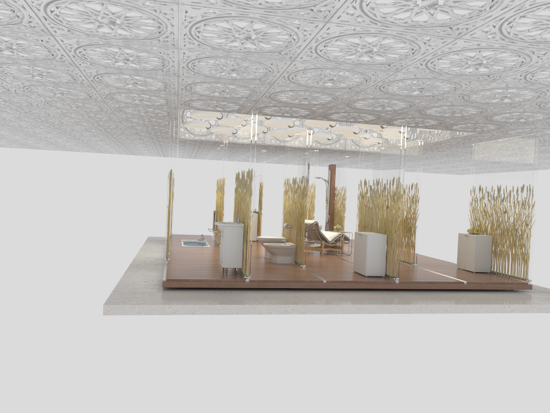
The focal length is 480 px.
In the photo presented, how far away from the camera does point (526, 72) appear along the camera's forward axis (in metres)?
5.28

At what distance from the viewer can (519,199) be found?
340 inches

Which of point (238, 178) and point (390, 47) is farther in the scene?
point (238, 178)

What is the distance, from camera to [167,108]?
859 centimetres

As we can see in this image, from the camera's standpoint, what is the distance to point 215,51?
16.5ft

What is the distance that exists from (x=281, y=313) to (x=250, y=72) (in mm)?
3183

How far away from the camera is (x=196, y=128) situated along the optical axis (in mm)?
12540

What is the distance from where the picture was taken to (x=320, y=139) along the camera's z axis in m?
13.8

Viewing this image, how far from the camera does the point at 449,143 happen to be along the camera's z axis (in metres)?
11.7

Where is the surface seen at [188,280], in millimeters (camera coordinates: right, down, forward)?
(-1299, 1121, 7177)

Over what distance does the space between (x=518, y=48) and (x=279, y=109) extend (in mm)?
4308

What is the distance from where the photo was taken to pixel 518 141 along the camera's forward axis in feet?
28.6

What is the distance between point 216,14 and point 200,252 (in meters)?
7.13

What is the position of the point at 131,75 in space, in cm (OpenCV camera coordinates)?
(-187, -171, 621)

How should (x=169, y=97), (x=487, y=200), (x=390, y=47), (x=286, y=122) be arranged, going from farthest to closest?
1. (x=286, y=122)
2. (x=487, y=200)
3. (x=169, y=97)
4. (x=390, y=47)

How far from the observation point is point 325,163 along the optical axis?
64.3 ft

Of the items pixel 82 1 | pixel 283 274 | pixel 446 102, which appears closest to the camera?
pixel 82 1

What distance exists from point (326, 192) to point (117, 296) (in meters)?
9.38

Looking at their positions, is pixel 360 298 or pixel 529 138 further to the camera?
pixel 529 138

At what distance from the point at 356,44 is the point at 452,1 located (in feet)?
3.90

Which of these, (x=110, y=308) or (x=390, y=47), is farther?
(x=110, y=308)

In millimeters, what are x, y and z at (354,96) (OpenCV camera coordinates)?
(1152, -1587, 6882)

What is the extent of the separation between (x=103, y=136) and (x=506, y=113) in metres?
10.4
